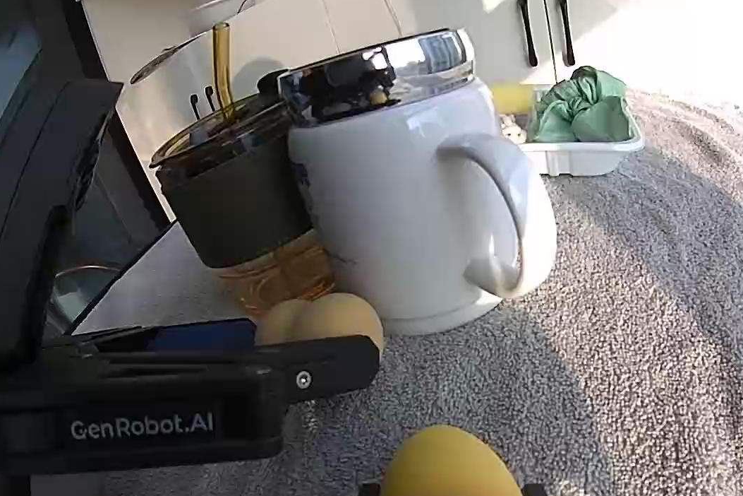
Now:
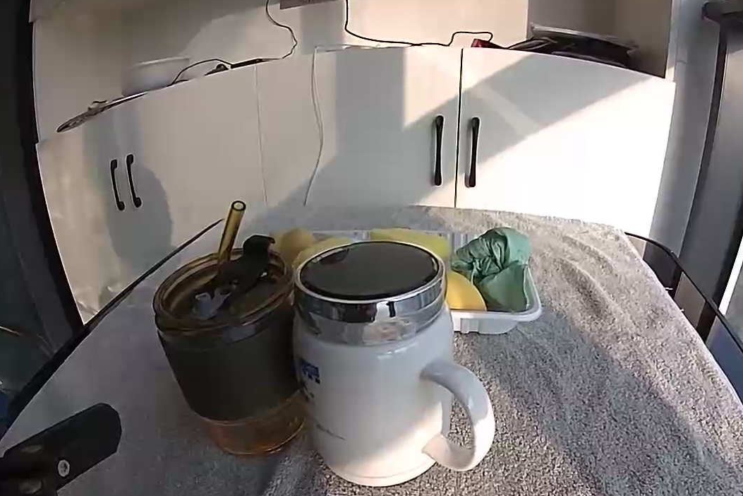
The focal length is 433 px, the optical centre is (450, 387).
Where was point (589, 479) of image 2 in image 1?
[714, 333]
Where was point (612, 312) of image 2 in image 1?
[736, 162]
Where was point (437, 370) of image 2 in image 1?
[463, 142]
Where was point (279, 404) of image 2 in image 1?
[292, 242]
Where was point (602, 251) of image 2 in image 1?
[720, 115]
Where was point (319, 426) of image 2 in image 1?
[328, 253]
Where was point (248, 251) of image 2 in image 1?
[261, 89]
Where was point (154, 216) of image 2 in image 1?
hidden
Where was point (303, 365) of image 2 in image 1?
[296, 172]
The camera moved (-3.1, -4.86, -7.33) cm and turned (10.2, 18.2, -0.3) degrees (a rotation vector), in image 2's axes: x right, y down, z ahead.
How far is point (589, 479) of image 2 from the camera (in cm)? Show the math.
Match in image 1: (714, 333)
Lens distortion: too large to triangulate
Depth by eye ≈ 25.6 cm
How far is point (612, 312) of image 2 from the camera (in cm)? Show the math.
Match in image 1: (736, 162)
Lens distortion: too large to triangulate
Depth by eye ≈ 41.8 cm
